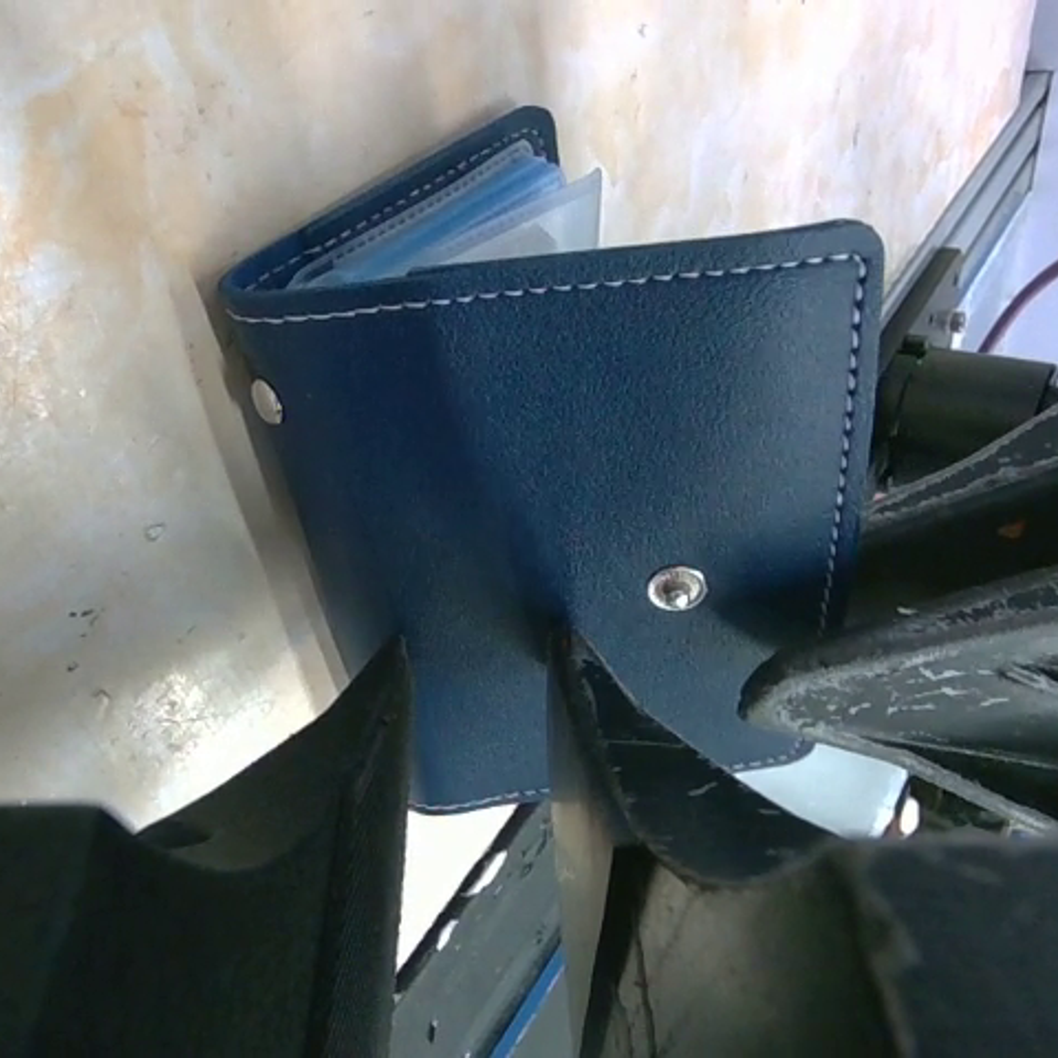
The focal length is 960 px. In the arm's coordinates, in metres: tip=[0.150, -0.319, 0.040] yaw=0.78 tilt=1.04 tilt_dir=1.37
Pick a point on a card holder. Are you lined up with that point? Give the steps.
Card holder: pixel (576, 419)
Where the gripper would land if it went straight down: (485, 652)
Error right in the image ≈ -0.002 m
Error up in the image ≈ 0.041 m
Image right, in the arm's axes = (cos(yaw), sin(yaw)) = (cos(0.78), sin(0.78)) = (0.711, 0.703)
Image up, in the arm's axes = (-sin(yaw), cos(yaw)) = (-0.703, 0.711)
Move = error right × image right + error up × image up = -0.002 × (0.711, 0.703) + 0.041 × (-0.703, 0.711) = (-0.030, 0.028) m
New position = tip + move = (0.150, -0.319) + (-0.030, 0.028) = (0.120, -0.291) m
Distance to move = √((-0.030)² + 0.028²) = 0.041 m
Lined up (within 0.02 m)? 0.041 ≥ 0.02, so no
